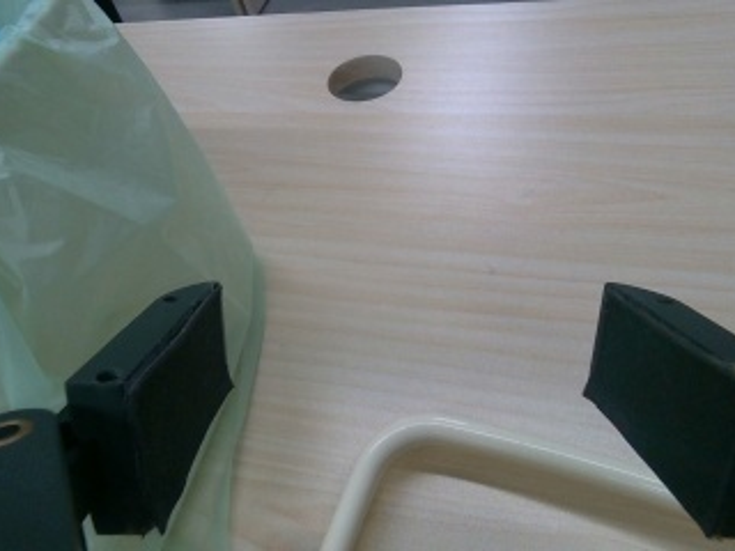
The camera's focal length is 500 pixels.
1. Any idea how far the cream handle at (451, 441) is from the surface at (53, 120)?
approx 164 mm
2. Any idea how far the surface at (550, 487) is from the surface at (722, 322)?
approx 99 mm
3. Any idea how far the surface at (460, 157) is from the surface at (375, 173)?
approx 48 mm
